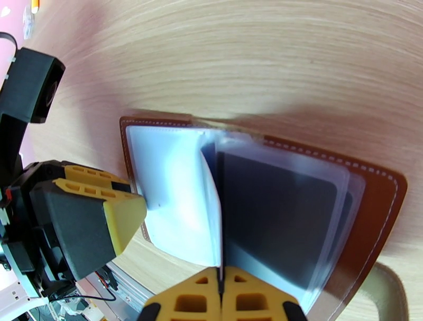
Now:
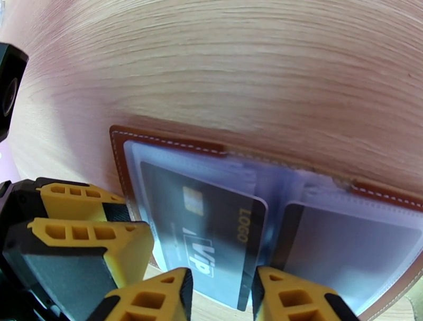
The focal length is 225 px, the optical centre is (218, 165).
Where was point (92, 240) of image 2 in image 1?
[97, 195]
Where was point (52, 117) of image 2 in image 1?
[78, 119]
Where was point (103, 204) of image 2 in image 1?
[112, 182]
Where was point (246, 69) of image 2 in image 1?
[204, 77]
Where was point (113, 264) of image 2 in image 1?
[109, 212]
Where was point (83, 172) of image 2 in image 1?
[100, 163]
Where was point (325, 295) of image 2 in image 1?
on the gripper
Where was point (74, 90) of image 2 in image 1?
[99, 96]
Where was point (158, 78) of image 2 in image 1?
[155, 87]
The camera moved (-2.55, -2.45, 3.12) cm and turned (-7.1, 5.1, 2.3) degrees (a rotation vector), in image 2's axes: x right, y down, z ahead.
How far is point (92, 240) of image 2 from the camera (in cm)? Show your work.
Same point in image 1: (97, 195)
Lens distortion: too large to triangulate
Depth by eye ≈ 7.4 cm
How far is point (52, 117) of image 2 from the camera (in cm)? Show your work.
Same point in image 1: (78, 119)
Lens distortion: too large to triangulate
Depth by eye ≈ 13.3 cm
